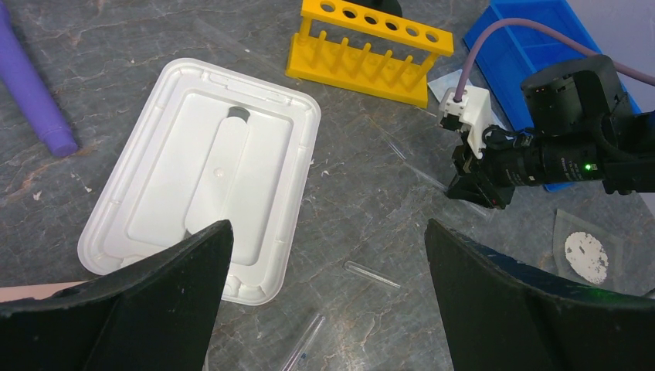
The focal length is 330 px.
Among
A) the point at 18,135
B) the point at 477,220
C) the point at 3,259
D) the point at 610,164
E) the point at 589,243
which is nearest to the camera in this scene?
the point at 610,164

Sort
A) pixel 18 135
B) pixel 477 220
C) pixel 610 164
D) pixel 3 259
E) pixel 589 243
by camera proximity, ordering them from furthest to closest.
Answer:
pixel 589 243
pixel 477 220
pixel 18 135
pixel 3 259
pixel 610 164

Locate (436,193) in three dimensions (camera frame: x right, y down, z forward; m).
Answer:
(0.156, 0.011, 0.503)

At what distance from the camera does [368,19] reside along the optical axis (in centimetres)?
47.9

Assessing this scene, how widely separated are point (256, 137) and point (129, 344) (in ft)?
1.309

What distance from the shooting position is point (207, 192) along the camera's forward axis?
0.410m

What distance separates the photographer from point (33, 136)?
38.3 cm

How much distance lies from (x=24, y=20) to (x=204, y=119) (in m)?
0.260

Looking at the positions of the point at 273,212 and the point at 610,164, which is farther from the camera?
the point at 273,212

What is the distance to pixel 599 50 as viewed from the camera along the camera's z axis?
0.607 m

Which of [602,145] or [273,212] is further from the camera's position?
[273,212]

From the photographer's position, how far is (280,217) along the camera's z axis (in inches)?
16.43

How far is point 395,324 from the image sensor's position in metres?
0.417

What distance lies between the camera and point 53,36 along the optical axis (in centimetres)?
43.2

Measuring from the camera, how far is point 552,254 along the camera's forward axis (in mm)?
520

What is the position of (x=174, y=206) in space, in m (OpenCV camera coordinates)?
(-0.187, 0.024, 0.395)

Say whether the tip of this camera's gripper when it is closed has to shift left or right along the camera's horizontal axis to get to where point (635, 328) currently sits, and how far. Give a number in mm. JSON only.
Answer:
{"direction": "right", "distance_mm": 45}

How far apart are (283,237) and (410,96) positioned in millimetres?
308

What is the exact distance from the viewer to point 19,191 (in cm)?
36.0

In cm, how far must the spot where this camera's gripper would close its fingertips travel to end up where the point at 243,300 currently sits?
26.4

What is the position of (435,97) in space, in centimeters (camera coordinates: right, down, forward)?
(17.6, -15.2, 57.2)

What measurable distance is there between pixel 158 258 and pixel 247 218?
1.043 ft

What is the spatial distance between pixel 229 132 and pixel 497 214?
41.9 cm

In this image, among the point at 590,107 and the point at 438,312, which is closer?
the point at 590,107

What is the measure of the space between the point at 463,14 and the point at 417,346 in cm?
63.2

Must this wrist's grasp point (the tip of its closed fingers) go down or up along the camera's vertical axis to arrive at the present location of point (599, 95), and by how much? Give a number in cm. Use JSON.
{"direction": "up", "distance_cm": 9.8}

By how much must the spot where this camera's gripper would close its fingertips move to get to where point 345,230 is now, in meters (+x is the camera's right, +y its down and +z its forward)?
(0.019, 0.040, 0.294)
